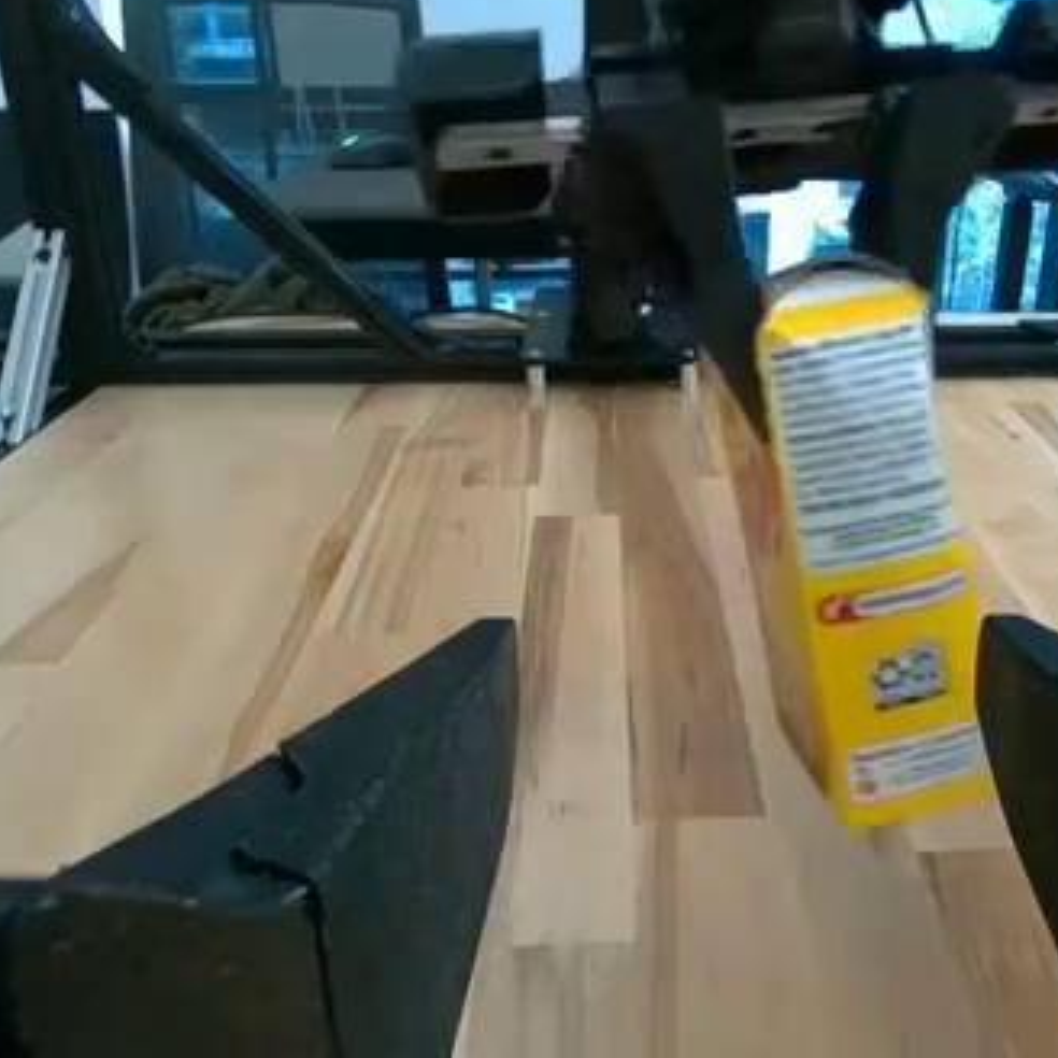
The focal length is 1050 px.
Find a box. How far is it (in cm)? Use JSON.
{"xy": [859, 559], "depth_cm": 23.4}
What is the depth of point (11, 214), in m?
3.319
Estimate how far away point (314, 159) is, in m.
1.342
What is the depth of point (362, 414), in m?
0.689
